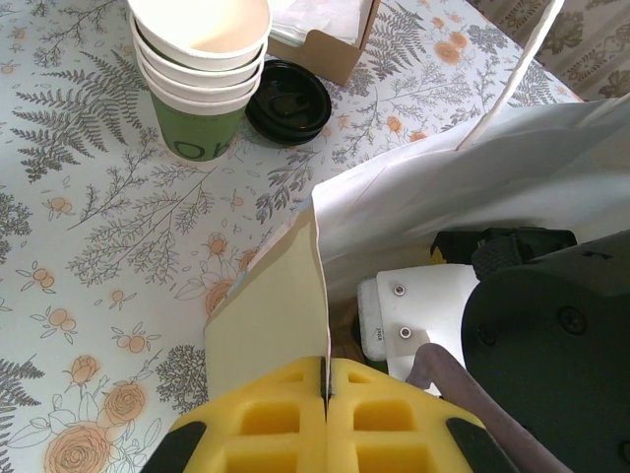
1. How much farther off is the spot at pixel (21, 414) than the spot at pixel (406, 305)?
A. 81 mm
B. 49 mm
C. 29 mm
A.
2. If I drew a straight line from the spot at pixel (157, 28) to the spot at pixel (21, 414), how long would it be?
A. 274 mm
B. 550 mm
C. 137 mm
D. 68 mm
A.
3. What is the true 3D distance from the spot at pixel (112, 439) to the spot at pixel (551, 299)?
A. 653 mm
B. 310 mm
B.
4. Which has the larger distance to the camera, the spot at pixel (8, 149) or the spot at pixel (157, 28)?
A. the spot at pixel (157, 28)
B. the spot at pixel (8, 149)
B.
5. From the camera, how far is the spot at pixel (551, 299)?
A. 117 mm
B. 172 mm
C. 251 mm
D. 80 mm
D.
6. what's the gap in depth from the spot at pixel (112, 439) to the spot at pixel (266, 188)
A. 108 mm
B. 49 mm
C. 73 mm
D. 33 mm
A.
